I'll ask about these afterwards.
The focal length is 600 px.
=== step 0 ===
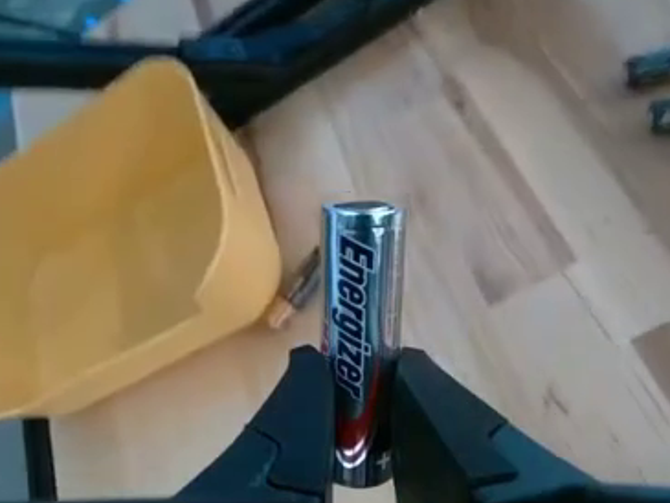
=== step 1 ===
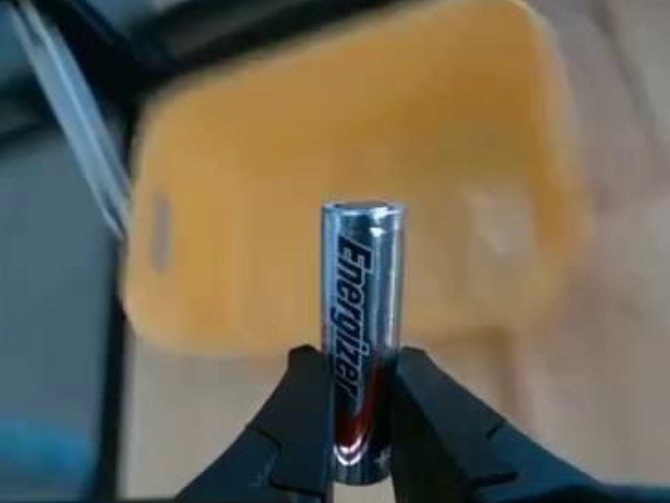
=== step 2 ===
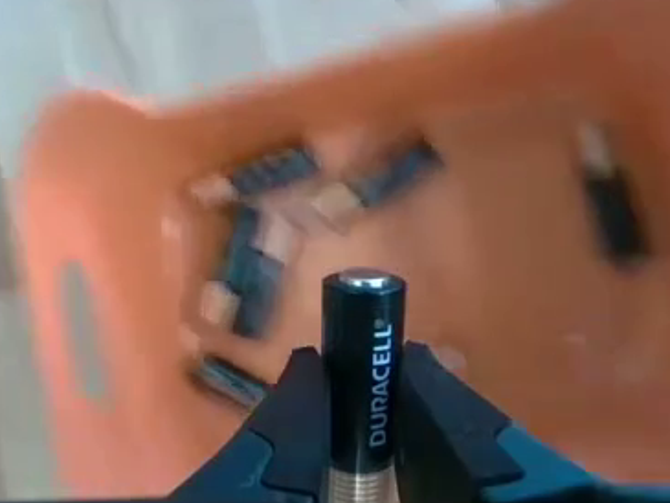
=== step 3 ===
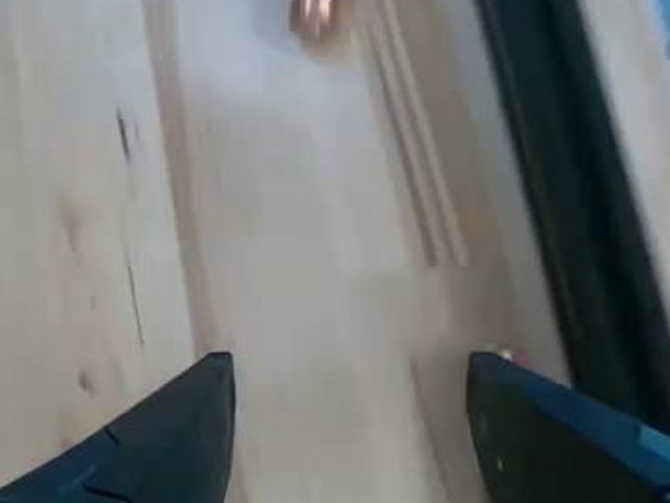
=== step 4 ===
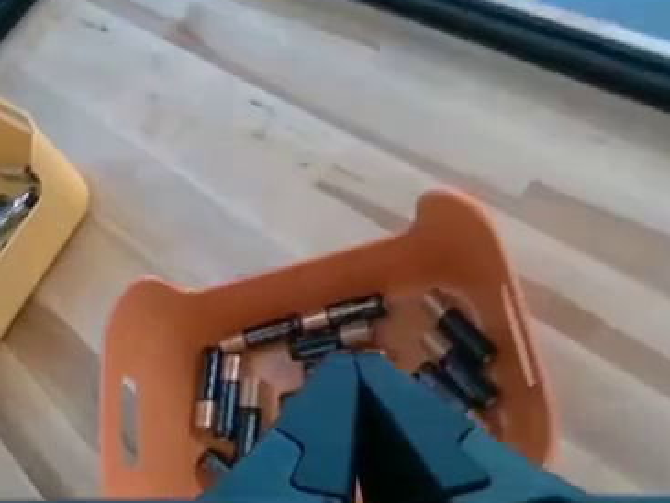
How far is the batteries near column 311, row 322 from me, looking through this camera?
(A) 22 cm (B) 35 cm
(B) 35 cm

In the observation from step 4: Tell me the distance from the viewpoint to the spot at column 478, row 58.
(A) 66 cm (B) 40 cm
(B) 40 cm

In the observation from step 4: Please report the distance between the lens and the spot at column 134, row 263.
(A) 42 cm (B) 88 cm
(A) 42 cm

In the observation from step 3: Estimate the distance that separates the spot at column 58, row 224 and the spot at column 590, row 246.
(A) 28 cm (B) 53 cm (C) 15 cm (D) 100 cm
(C) 15 cm

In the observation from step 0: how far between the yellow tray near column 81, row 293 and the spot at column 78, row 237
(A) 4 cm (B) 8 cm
(A) 4 cm

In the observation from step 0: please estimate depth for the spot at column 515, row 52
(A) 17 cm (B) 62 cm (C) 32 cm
(C) 32 cm

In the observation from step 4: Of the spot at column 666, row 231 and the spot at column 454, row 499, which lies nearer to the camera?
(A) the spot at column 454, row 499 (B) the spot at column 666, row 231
(A) the spot at column 454, row 499

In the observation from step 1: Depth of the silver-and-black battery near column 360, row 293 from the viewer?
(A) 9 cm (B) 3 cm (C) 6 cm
(A) 9 cm

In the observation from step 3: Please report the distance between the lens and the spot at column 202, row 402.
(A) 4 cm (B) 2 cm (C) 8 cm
(C) 8 cm

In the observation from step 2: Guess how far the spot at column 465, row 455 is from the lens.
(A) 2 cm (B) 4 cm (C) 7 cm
(C) 7 cm

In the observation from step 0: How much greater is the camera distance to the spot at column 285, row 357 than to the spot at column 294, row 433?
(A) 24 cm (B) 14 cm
(A) 24 cm

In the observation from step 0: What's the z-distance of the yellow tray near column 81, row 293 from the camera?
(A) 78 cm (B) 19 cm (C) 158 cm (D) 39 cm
(D) 39 cm

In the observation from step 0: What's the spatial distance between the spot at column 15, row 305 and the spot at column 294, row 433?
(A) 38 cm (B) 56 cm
(A) 38 cm

